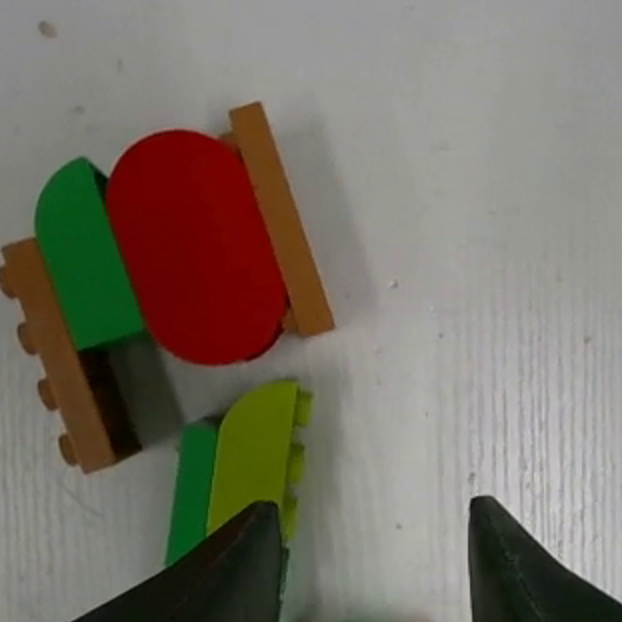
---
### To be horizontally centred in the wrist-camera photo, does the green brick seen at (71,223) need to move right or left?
right

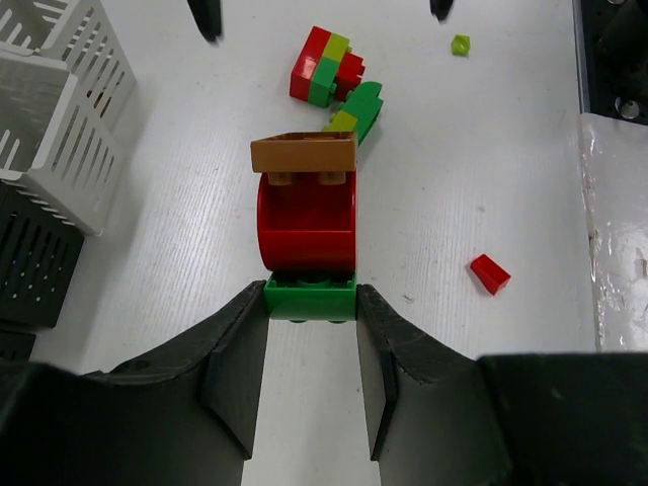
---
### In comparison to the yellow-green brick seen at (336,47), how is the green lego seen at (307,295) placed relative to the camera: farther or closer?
closer

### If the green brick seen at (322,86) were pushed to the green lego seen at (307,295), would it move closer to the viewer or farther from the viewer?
closer

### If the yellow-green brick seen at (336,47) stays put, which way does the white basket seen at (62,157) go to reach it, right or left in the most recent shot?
right

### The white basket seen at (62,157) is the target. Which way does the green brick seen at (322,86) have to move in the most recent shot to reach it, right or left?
left

